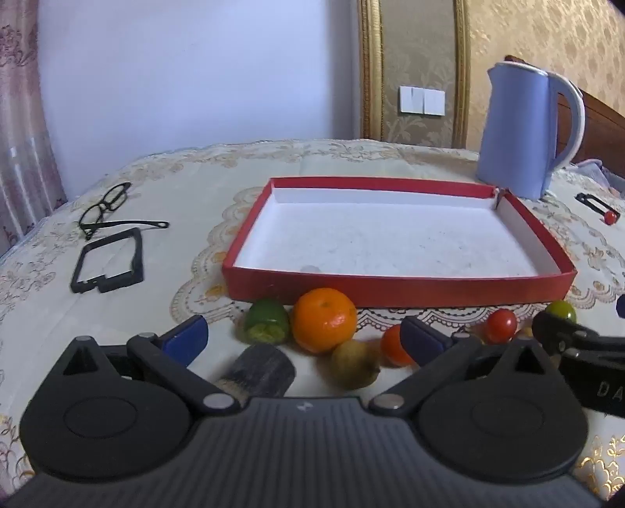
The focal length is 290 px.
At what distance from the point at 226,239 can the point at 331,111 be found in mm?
766

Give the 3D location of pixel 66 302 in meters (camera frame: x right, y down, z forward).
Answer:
(-0.242, 0.056, 0.219)

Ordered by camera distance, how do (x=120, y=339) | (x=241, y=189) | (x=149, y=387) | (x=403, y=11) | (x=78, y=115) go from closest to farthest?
(x=149, y=387) → (x=120, y=339) → (x=241, y=189) → (x=403, y=11) → (x=78, y=115)

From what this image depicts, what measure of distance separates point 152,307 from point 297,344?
0.423 feet

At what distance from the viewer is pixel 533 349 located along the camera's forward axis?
0.228 feet

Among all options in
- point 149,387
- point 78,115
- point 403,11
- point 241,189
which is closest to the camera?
point 149,387

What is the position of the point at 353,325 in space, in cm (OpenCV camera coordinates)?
(3.0, 4.8, 17.6)

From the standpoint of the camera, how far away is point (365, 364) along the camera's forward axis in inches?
5.93

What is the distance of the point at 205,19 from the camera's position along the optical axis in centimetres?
69.2

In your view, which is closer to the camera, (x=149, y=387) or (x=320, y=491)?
(x=320, y=491)

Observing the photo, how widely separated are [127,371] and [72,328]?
186mm

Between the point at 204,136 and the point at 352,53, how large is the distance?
56.9 centimetres

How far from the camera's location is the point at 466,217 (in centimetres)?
31.9

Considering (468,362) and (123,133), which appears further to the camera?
(123,133)

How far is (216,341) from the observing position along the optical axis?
189mm

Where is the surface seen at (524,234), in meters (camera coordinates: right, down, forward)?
(0.255, -0.015, 0.269)

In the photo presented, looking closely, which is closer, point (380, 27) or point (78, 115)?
point (380, 27)

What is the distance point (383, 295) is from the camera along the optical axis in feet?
0.658

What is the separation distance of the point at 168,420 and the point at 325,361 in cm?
13.8

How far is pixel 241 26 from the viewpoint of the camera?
0.724 m

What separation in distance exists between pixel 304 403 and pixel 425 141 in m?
1.009

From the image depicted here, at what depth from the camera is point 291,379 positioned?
0.146 meters

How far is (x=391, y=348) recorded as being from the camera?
16.2 cm
